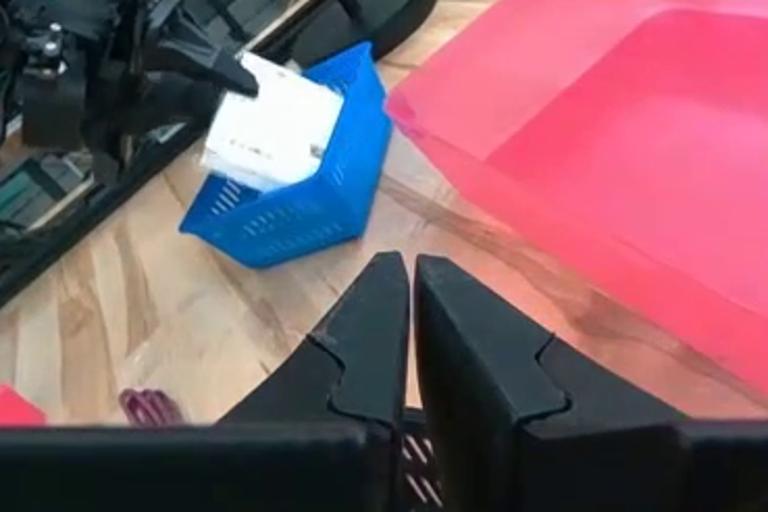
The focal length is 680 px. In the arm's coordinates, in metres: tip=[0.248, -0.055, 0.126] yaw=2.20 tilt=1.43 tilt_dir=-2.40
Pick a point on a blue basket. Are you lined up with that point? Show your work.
Blue basket: at (269, 227)
Spot straight below the gripper: below the image
Offset right in the image ≈ -0.150 m
Offset up in the image ≈ 0.251 m
Image right, in the arm's axes = (cos(yaw), sin(yaw)) = (cos(2.20), sin(2.20)) = (-0.589, 0.808)
Image up, in the arm's axes = (-sin(yaw), cos(yaw)) = (-0.808, -0.589)
Move = offset right × image right + offset up × image up = -0.150 × (-0.589, 0.808) + 0.251 × (-0.808, -0.589) = (-0.114, -0.269) m
Goal = tip + move = (0.248, -0.055) + (-0.114, -0.269) = (0.134, -0.324) m
Length of the move = √((-0.114)² + (-0.269)²) = 0.292 m
Lined up (within 0.02 m)? 0.292 ≥ 0.02, so no
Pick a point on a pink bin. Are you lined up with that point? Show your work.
Pink bin: at (723, 107)
Spot straight below the gripper: below the image
Offset right in the image ≈ 0.092 m
Offset up in the image ≈ 0.199 m
Image right, in the arm's axes = (cos(yaw), sin(yaw)) = (cos(2.20), sin(2.20)) = (-0.589, 0.808)
Image up, in the arm's axes = (-sin(yaw), cos(yaw)) = (-0.808, -0.589)
Move = offset right × image right + offset up × image up = 0.092 × (-0.589, 0.808) + 0.199 × (-0.808, -0.589) = (-0.215, -0.043) m
Goal = tip + move = (0.248, -0.055) + (-0.215, -0.043) = (0.033, -0.098) m
Length of the move = √((-0.215)² + (-0.043)²) = 0.219 m
Lined up (within 0.02 m)? 0.219 ≥ 0.02, so no
